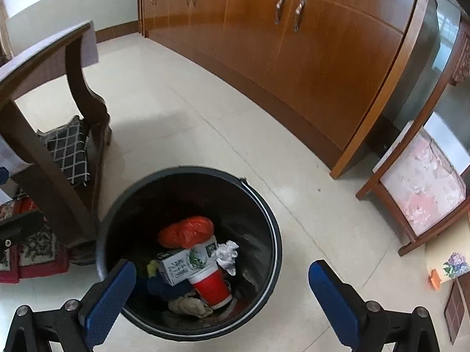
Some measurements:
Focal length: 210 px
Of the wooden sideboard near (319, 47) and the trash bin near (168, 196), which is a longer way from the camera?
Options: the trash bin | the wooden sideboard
the wooden sideboard
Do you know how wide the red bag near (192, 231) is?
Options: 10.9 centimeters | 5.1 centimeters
5.1 centimeters
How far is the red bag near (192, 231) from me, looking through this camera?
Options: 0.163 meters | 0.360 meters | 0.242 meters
0.360 meters
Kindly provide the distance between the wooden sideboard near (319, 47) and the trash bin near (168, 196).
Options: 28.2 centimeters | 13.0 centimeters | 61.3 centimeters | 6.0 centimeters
61.3 centimeters
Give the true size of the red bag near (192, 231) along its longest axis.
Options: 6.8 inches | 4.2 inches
4.2 inches
